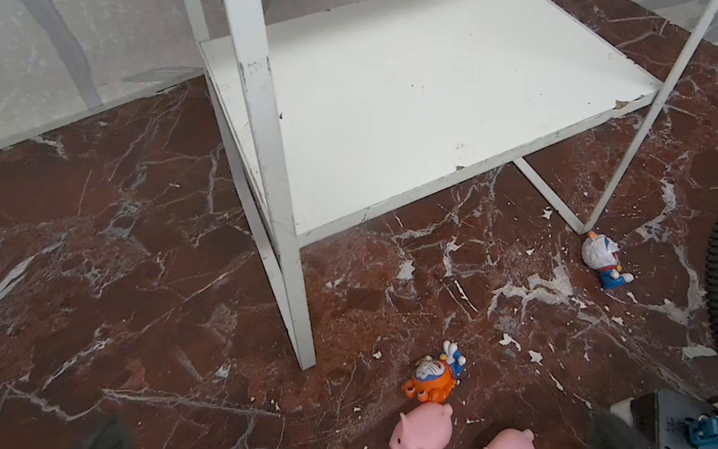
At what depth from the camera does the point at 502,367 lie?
1.267ft

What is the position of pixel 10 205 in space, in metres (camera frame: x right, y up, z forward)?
(-0.358, 0.021, 0.482)

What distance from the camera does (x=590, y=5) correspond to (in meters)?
0.686

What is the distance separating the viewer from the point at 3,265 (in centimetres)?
44.1

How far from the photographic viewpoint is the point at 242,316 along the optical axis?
41.1cm

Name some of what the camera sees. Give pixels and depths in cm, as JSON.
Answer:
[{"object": "white-blue figurine", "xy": [606, 258], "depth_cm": 41.2}, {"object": "orange figurine", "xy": [432, 379], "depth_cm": 35.3}]

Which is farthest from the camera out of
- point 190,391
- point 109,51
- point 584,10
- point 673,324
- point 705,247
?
point 584,10

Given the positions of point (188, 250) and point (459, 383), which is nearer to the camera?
point (459, 383)

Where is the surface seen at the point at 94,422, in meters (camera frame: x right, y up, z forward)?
(-0.198, -0.137, 0.365)

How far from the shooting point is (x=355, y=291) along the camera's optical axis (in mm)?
424

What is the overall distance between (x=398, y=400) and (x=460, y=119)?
0.205 meters

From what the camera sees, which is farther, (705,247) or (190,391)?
(705,247)

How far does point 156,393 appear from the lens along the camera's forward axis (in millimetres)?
377

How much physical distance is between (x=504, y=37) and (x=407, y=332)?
0.786ft

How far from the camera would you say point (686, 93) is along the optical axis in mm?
571

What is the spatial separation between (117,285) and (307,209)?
0.255 m

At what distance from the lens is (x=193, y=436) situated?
36.0 centimetres

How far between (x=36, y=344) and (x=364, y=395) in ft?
0.900
